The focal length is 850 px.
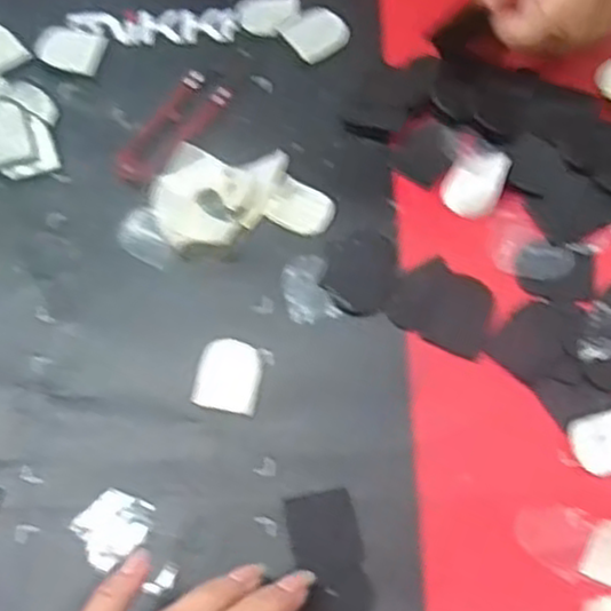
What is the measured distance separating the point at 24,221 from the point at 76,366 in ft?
0.246

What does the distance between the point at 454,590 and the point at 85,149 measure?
0.844 feet

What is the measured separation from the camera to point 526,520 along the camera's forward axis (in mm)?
335

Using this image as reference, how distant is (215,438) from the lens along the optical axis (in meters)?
0.352

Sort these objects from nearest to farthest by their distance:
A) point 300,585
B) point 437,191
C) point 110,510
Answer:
point 300,585
point 110,510
point 437,191

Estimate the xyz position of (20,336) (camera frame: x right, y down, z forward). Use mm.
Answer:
(-124, 14, 369)

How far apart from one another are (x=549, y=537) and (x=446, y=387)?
71mm

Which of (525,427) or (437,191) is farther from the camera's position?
(437,191)

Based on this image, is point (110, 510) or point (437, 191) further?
point (437, 191)

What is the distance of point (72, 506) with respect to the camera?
0.342 meters

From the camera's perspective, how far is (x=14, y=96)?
1.337ft

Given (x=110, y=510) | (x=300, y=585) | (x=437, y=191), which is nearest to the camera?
(x=300, y=585)

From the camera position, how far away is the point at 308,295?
37.1 cm

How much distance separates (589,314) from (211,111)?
0.644 feet

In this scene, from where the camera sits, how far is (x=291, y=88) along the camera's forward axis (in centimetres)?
41.9

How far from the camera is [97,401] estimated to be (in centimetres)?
36.2

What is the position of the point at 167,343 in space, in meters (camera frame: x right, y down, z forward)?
(-0.059, 0.017, 0.366)

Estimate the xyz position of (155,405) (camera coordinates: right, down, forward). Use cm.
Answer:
(-6.3, 4.2, 35.8)

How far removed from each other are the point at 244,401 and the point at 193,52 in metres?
0.186

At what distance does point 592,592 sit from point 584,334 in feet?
0.337

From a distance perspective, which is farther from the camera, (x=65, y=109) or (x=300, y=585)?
(x=65, y=109)

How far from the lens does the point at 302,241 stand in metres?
0.381

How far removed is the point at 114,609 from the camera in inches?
11.21
